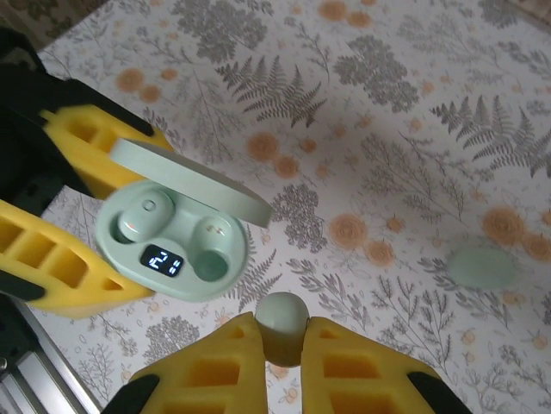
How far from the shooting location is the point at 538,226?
1.216 feet

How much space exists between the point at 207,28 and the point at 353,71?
0.725ft

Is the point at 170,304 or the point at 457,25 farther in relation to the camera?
the point at 457,25

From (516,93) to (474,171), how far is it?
129 mm

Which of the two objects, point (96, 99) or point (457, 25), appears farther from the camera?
point (457, 25)

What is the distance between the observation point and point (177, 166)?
0.328 feet

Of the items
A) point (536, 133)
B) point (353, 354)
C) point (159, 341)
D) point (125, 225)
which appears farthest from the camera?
point (536, 133)

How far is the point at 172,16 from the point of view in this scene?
1.634ft

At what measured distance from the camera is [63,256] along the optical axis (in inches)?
4.58

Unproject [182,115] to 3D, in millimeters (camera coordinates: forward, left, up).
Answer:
(443, 125, 121)

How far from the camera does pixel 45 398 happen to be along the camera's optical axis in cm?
34.4

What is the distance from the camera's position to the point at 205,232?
0.441ft

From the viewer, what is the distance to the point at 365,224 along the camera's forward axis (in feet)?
1.256

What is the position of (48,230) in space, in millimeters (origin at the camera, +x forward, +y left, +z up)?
(115, 79, -8)

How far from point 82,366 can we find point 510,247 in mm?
479

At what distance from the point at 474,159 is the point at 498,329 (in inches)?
7.58

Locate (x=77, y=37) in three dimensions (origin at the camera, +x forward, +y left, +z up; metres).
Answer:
(0.497, 0.299, 0.252)

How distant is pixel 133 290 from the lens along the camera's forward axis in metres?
0.123

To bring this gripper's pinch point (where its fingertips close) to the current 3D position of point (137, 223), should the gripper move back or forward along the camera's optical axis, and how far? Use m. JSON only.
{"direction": "forward", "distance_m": 0.028}

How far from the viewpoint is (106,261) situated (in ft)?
0.393

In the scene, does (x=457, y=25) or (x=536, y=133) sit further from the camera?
(x=457, y=25)

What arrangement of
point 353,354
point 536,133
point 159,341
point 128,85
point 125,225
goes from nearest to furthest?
1. point 353,354
2. point 125,225
3. point 159,341
4. point 536,133
5. point 128,85

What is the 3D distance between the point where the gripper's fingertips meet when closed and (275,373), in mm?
280

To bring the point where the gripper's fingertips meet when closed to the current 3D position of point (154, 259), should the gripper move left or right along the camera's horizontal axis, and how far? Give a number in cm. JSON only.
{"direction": "left", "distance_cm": 4.6}

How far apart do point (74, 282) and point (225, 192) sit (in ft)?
0.217

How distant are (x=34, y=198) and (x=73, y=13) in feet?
1.846

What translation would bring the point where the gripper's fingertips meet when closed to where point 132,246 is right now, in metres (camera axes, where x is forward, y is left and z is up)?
(0.029, 0.055, 0.021)
